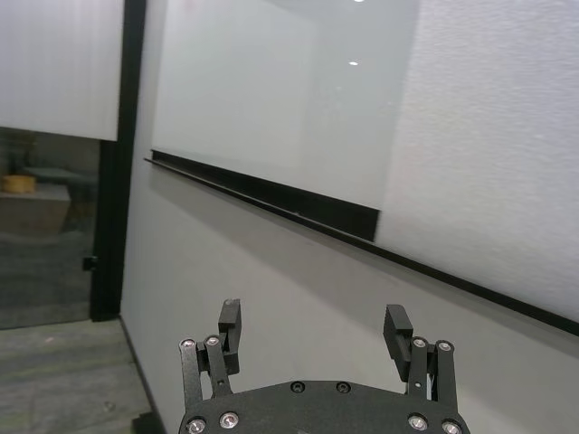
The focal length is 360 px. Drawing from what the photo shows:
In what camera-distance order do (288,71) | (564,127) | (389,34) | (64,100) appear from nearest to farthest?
(564,127), (389,34), (288,71), (64,100)

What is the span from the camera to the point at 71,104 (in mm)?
1532

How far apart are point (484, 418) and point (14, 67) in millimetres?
1848

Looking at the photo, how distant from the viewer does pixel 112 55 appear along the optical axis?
1.553m

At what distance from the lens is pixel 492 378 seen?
376mm

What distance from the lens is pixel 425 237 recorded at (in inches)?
15.14

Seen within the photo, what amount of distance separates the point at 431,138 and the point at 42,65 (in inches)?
65.73

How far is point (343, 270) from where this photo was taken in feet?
1.575

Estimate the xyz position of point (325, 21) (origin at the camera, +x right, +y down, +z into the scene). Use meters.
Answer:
(0.055, -0.304, 0.544)

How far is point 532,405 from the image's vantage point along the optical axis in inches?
14.10

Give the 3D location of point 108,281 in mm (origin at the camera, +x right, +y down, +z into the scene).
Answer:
(-1024, 354, 2003)

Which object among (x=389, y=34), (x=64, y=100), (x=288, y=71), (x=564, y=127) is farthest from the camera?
(x=64, y=100)

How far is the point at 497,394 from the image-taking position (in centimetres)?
37.4

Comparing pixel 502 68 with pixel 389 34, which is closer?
pixel 502 68

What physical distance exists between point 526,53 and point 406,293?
0.884 feet

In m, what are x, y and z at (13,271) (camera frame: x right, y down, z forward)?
(-1.412, 0.270, 1.805)

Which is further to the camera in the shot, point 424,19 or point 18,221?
point 18,221

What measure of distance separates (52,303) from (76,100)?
1.123 meters

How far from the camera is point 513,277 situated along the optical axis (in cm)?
34.3

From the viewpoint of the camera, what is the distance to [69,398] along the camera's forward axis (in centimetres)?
148.3

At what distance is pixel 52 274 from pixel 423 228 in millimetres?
2091

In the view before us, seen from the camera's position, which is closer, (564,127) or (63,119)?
(564,127)

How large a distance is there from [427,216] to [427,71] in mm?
152
